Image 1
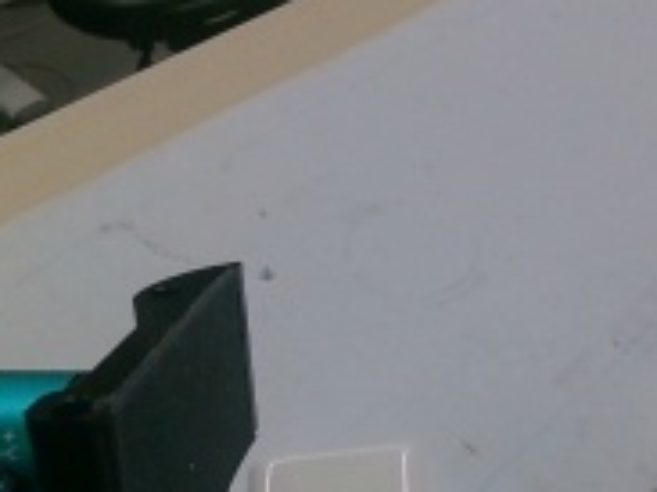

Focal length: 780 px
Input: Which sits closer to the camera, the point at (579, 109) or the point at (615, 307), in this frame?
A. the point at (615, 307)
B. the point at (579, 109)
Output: A. the point at (615, 307)
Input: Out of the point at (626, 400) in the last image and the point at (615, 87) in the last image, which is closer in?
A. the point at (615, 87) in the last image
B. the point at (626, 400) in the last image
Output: B. the point at (626, 400) in the last image
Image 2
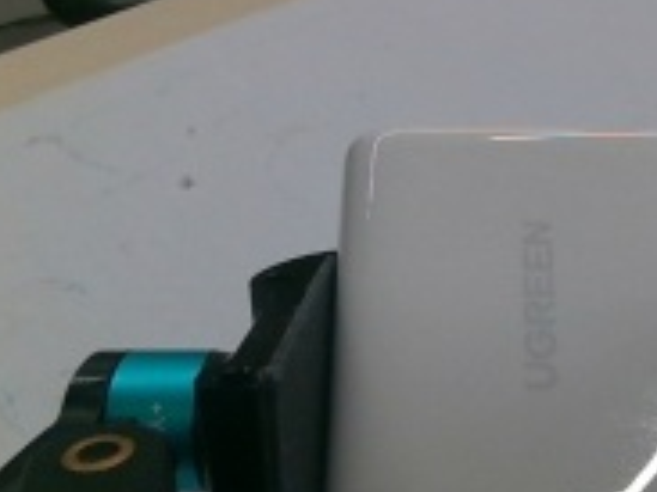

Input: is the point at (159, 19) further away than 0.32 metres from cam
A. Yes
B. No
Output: A. Yes
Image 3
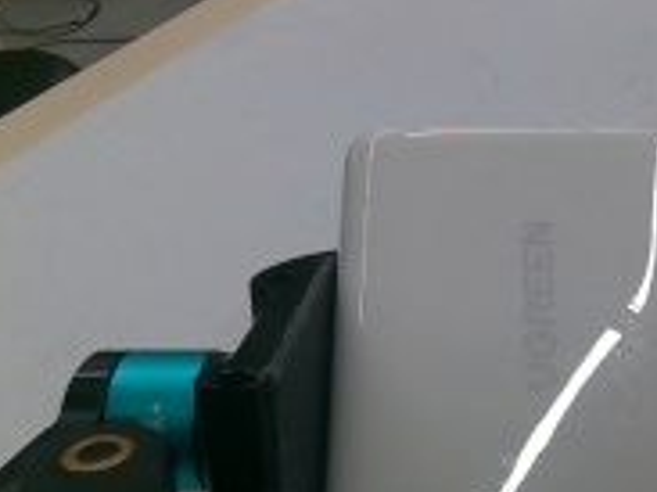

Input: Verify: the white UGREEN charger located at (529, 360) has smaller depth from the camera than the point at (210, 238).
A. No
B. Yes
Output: B. Yes
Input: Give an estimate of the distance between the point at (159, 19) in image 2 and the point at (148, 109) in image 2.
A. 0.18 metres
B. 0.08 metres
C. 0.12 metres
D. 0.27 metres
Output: B. 0.08 metres
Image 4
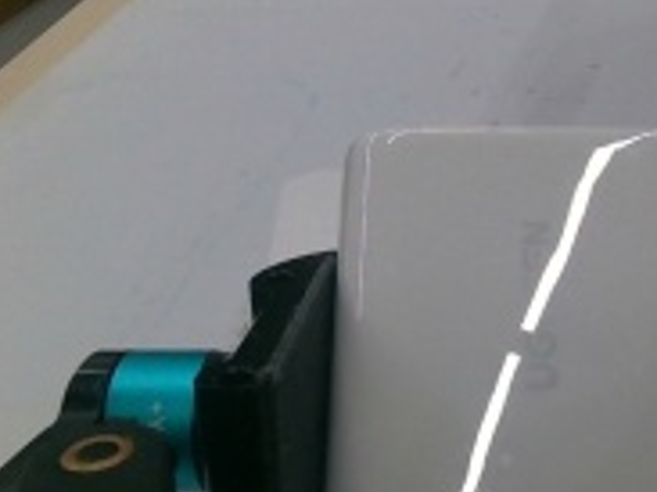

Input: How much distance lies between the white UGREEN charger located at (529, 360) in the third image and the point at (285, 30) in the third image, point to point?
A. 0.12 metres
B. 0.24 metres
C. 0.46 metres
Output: C. 0.46 metres
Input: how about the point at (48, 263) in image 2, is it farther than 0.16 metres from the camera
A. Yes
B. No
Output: A. Yes
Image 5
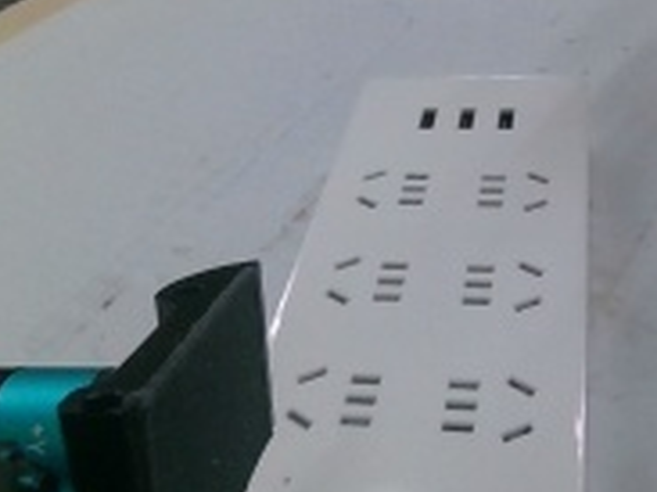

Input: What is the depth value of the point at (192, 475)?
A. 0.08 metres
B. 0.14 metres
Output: A. 0.08 metres
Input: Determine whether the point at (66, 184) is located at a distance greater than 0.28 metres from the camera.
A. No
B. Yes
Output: B. Yes
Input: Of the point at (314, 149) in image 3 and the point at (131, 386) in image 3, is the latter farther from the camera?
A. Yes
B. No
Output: B. No
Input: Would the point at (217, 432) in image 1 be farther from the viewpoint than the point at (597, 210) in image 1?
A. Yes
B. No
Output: B. No
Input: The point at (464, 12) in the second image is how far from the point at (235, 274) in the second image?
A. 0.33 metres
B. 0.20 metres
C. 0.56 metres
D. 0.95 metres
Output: B. 0.20 metres
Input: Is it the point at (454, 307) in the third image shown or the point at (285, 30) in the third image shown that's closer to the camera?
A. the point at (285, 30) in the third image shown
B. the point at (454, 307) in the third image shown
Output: B. the point at (454, 307) in the third image shown
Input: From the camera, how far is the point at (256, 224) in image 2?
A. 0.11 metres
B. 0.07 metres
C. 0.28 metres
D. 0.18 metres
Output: C. 0.28 metres
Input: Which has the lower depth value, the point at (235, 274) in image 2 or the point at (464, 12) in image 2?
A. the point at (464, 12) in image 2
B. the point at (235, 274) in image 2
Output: B. the point at (235, 274) in image 2
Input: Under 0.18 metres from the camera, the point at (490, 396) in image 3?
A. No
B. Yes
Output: B. Yes
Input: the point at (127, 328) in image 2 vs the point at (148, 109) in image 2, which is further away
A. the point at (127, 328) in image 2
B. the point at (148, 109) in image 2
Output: B. the point at (148, 109) in image 2
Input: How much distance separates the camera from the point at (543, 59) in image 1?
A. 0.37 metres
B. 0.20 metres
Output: A. 0.37 metres
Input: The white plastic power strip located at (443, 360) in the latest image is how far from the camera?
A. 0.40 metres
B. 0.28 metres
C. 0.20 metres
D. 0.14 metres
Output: C. 0.20 metres
